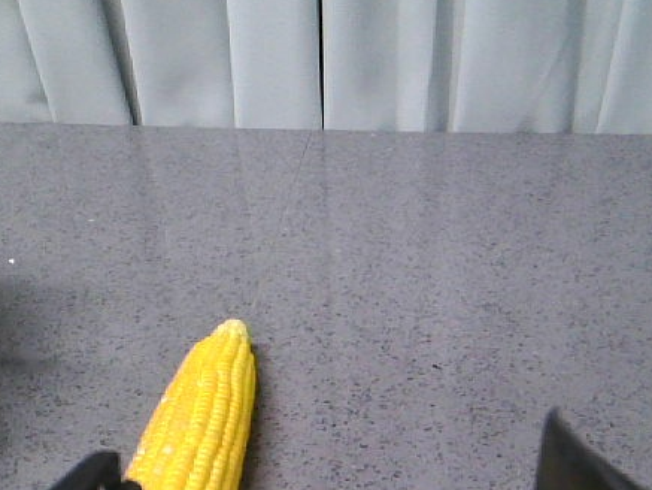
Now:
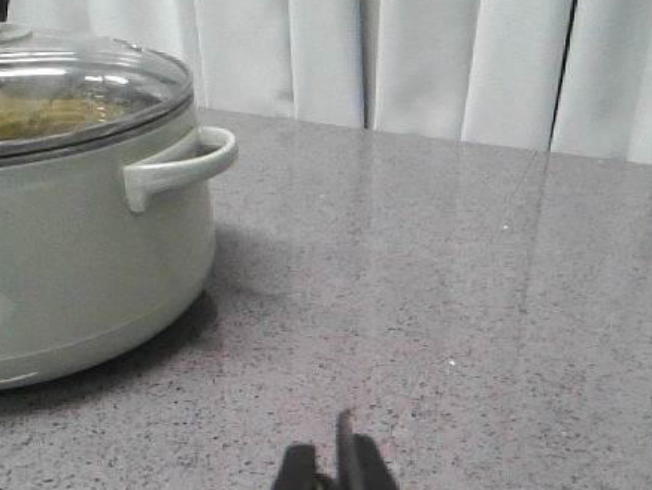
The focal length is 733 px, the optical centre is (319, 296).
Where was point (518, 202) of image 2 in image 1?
[296, 196]
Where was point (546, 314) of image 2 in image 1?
[331, 327]
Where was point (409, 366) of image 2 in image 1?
hidden
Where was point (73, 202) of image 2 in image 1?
out of view
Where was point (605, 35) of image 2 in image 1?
[354, 9]
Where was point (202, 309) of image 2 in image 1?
out of view
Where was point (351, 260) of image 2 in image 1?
[129, 298]
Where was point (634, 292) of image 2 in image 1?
[411, 284]
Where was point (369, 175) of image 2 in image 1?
[142, 185]
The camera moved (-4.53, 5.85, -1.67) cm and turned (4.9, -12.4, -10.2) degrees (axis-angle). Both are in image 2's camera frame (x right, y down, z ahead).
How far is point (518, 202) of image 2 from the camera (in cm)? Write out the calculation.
Match in image 1: (296, 196)
Lens distortion: small
With the camera's turn undone = (296, 196) rotated by (-4.9, 12.4, 10.2) degrees = (468, 270)
Parallax in y = 270 - 202 = 68 px
Pixels from centre = 270 - 296 = -26 px
Depth = (focal length · move down - pixels from centre · move ahead) / parallax = (733 · 5.85 - (-26) · (-1.67)) / 68 = (4288.05 - 43.42) / 68 = 4244.63 / 68 = 62.4 cm
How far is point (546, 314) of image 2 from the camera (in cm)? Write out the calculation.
Match in image 1: (331, 327)
Lens distortion: small
With the camera's turn undone = (331, 327) rotated by (-4.9, 12.4, 10.2) degrees = (481, 408)
Parallax in y = 408 - 314 = 94 px
Pixels from centre = 408 - 296 = 112 px
Depth = (focal length · move down - pixels from centre · move ahead) / parallax = (733 · 5.85 - 112 · (-1.67)) / 94 = (4288.05 - (-187.04)) / 94 = 4475.09 / 94 = 47.6 cm
